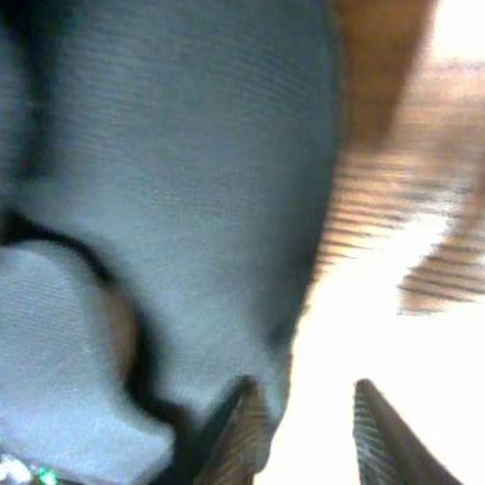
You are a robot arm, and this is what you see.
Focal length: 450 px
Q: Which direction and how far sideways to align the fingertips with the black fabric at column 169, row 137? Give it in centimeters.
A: Close to 2.1 centimeters to the left.
